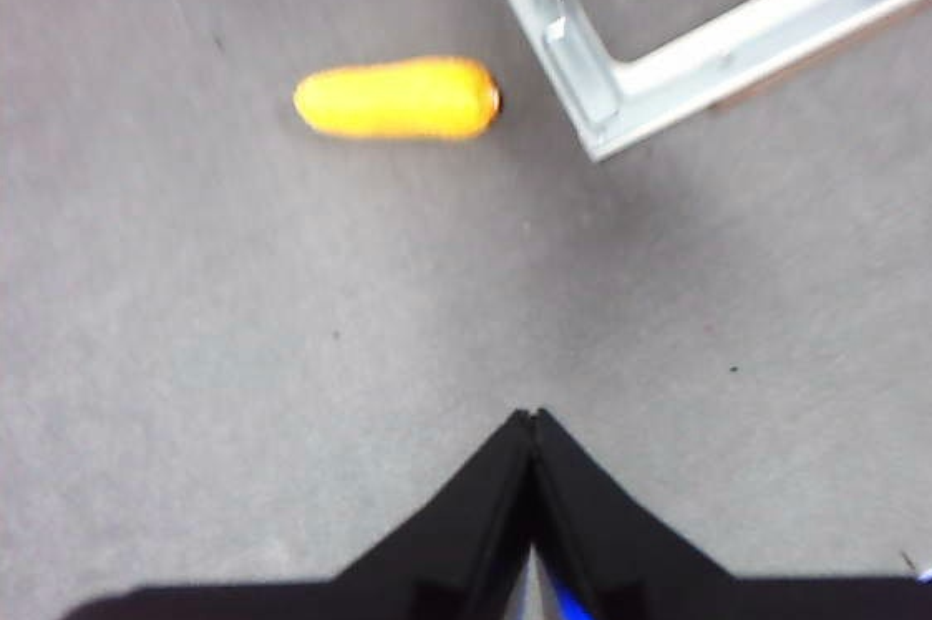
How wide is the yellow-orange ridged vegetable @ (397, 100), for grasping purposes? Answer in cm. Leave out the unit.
5
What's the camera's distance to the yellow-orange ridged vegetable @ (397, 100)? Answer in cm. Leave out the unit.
45
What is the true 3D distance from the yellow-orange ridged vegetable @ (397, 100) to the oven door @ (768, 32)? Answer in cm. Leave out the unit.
21
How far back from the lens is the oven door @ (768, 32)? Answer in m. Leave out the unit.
0.40
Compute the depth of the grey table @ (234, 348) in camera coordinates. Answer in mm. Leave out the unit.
478
